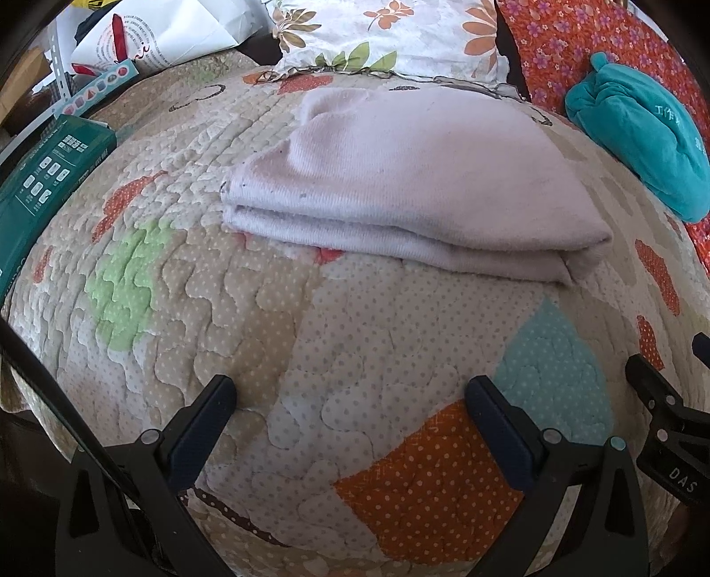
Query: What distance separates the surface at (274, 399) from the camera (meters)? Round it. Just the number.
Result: 0.11
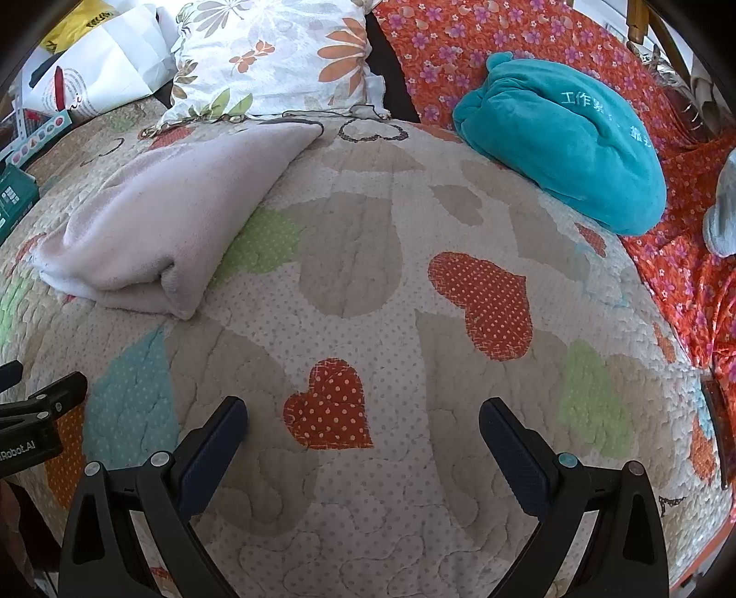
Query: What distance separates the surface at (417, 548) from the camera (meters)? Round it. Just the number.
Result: 0.09
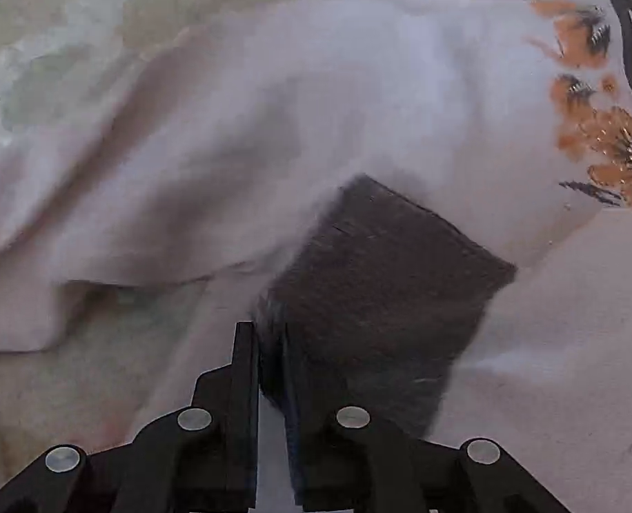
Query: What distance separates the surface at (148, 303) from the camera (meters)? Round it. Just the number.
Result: 0.14
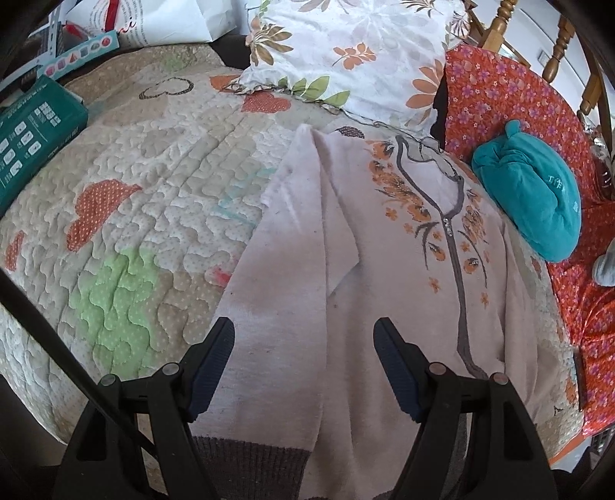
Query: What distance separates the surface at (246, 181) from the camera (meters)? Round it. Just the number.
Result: 0.24
